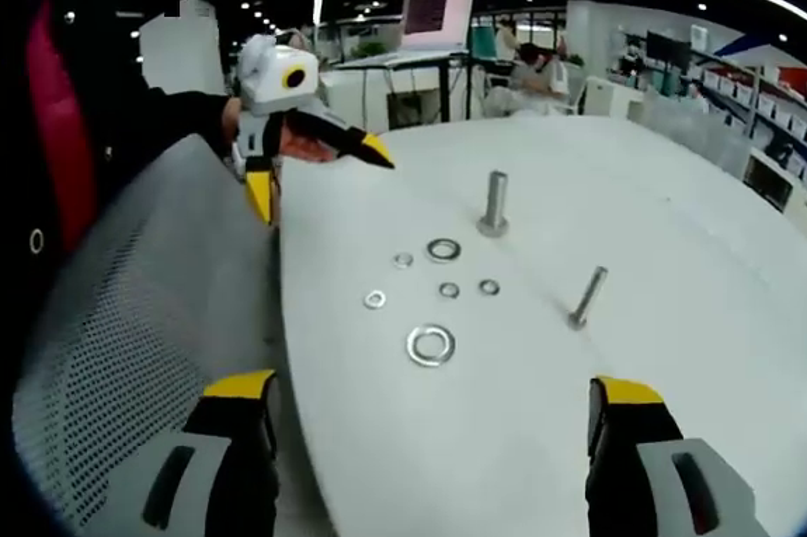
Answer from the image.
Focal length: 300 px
Test: the washer at column 431, row 362 width greater than 2.3 centimetres? (yes/no) yes
how far away is the washer at column 431, row 362 from the camera in this shot
Use cm. around 20.6 centimetres
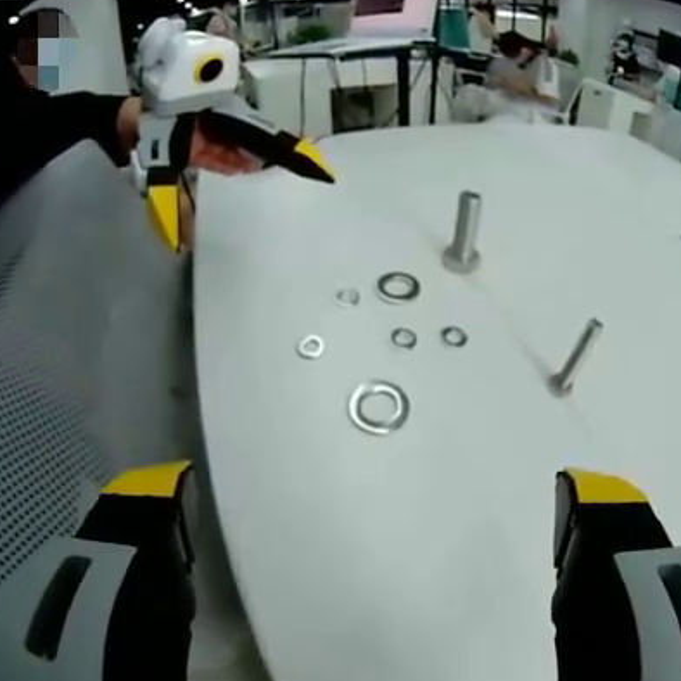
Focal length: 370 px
how far away is the washer at column 372, row 388 from the camera in this shot
Use cm. around 22.4 centimetres
